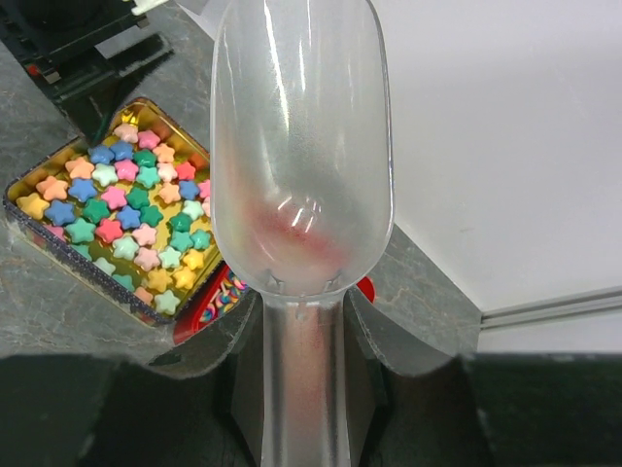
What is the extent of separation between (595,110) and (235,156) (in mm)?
491

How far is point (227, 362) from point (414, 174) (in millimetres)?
567

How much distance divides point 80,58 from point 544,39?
1.497ft

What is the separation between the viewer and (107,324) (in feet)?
1.13

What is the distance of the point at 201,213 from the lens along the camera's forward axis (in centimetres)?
42.1

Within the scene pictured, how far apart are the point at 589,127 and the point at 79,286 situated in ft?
1.93

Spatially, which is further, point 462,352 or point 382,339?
point 462,352

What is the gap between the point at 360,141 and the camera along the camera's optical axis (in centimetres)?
13.0

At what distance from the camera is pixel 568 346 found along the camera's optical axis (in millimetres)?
601

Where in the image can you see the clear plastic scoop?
(301,146)

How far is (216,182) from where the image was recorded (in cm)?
12.7

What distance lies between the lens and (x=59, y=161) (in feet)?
1.09

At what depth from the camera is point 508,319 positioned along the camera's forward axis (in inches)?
27.86

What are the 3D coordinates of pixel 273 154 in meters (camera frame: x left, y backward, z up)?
(0.012, -0.129, 0.027)

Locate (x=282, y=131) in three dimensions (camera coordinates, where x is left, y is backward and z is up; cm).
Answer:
(0.9, -12.8, 3.5)

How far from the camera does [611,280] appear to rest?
58.9cm

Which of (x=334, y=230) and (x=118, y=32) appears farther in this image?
(x=118, y=32)

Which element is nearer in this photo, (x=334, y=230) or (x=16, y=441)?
(x=16, y=441)
